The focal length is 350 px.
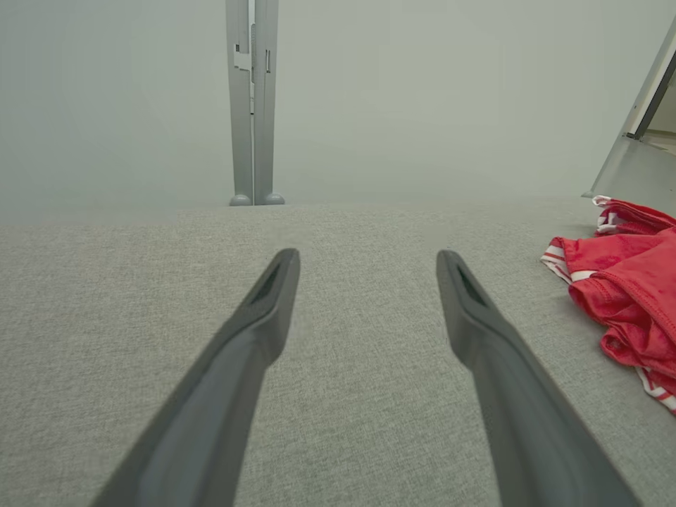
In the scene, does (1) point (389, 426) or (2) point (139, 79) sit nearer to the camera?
(1) point (389, 426)

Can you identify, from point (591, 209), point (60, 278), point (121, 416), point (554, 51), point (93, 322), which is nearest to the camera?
point (121, 416)

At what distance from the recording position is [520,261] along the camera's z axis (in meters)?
0.335

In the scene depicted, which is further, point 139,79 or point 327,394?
point 139,79

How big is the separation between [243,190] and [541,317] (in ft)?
1.873

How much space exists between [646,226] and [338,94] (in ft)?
1.692

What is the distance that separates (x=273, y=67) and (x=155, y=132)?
0.742 feet

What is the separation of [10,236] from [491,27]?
0.803 meters

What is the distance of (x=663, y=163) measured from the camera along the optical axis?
2.613 meters

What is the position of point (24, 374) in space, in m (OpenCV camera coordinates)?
(-0.167, 0.065, 0.186)

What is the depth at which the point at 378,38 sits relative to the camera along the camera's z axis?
594 millimetres

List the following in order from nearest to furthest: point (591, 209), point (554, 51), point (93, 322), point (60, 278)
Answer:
point (93, 322), point (60, 278), point (591, 209), point (554, 51)

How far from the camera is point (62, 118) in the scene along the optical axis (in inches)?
20.86

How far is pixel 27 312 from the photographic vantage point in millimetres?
221

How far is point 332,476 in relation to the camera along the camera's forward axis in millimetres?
162

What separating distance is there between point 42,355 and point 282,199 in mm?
550

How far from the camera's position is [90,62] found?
0.501m

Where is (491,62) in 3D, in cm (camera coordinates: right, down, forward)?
(32.1, -40.0, 67.9)

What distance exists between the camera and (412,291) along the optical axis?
27.4 centimetres

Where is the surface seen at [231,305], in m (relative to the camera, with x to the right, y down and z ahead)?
(-0.073, 0.036, 0.243)

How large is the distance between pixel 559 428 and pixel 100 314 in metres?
0.254

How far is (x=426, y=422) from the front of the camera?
0.616 feet
